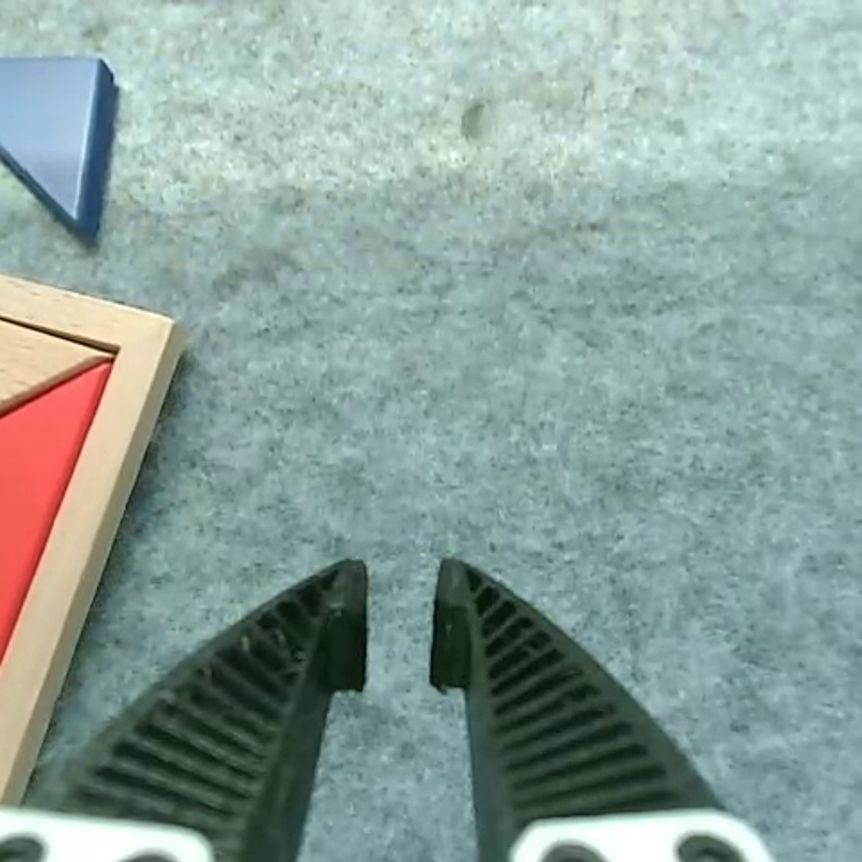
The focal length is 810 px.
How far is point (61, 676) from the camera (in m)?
0.164
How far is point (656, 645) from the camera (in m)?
0.168
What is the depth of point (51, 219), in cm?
19.8
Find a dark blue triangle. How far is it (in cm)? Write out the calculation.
Location: (42, 112)
Edges: (1, 156), (102, 59)
Span in pixels = √((102 - 1)² + (156 - 59)²) = 140 px
Real span ≈ 3.4 cm
Distance = focal length · real span / span in pixels = 810 · 3.4 / 140 = 19.7 cm
